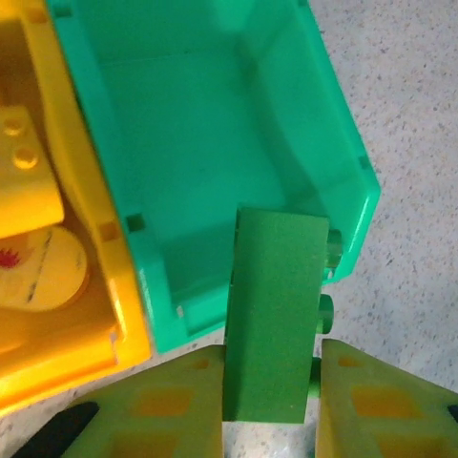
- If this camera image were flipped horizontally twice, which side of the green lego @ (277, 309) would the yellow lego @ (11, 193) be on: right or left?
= left
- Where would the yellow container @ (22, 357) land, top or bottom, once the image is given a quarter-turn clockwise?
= top
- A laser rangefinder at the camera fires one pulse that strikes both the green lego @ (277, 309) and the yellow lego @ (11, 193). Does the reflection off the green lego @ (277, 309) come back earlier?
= yes
